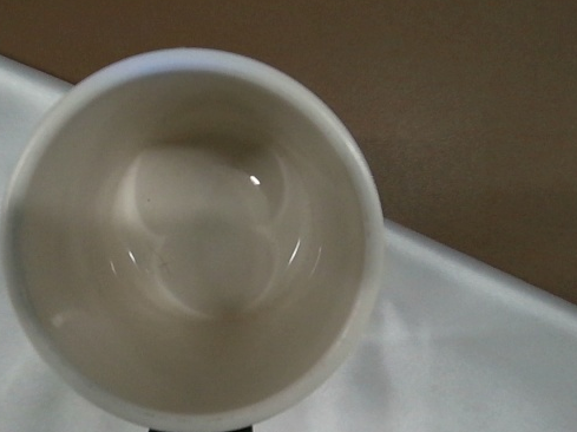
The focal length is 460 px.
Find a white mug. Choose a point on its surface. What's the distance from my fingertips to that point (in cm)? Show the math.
Where the fingertips would meet: at (205, 419), depth ~ 16.4 cm
White mug: at (194, 228), depth ~ 18.5 cm
Forward = object depth - fingertip depth = 18.5 - 16.4 = 2.1 cm
Right of the fingertips ~ -0.6 cm
Down from the fingertips ~ -7.0 cm
Total distance = sqrt(forward**2 + right**2 + down**2) = sqrt(2.1**2 + (-0.6)**2 + (-7.0)**2) = 7.3 cm
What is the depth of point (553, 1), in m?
0.22
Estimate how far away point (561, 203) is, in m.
0.23
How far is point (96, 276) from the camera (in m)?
0.16
